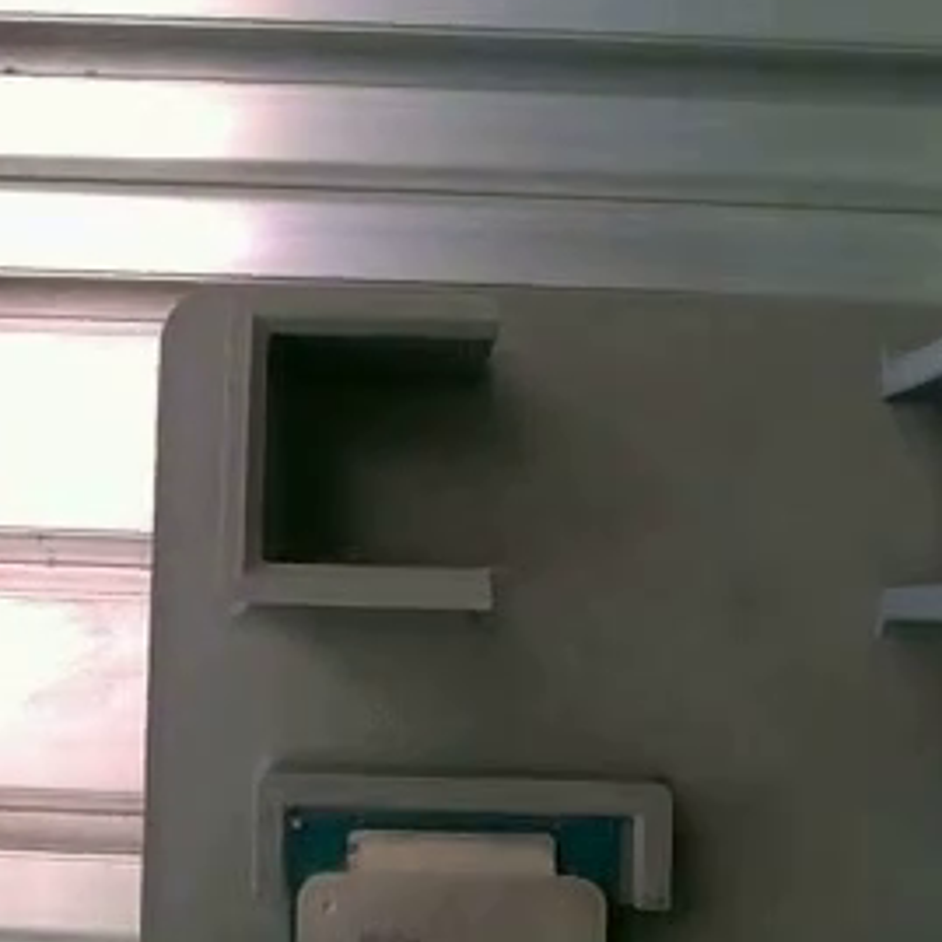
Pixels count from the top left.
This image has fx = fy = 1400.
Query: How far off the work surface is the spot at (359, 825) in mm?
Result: 17 mm
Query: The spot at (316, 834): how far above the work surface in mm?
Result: 17 mm
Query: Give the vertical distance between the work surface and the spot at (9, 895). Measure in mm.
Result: 0 mm
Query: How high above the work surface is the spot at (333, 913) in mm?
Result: 22 mm
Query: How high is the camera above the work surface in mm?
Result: 212 mm
